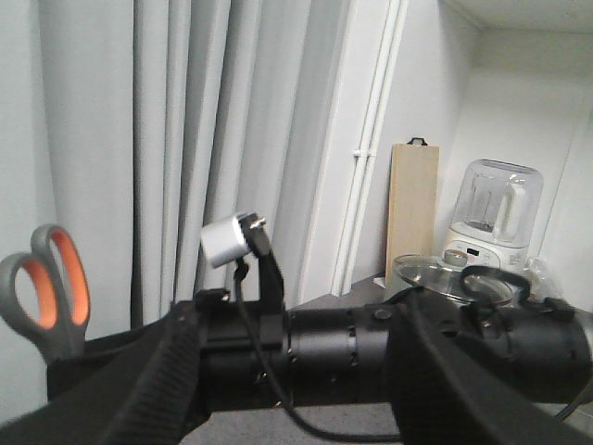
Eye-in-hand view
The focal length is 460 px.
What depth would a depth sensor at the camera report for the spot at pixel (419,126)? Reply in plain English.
Its depth is about 126.1 cm.
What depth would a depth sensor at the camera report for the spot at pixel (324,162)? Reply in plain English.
Its depth is about 96.5 cm.
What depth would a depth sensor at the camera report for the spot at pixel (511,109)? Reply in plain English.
Its depth is about 139.3 cm.
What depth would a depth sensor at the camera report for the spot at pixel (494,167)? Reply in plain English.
Its depth is about 125.8 cm.
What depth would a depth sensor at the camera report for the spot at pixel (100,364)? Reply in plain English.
Its depth is about 26.2 cm.
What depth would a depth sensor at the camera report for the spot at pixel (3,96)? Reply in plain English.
Its depth is about 46.8 cm.
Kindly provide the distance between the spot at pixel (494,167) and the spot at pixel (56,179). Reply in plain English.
Approximately 108.6 cm.
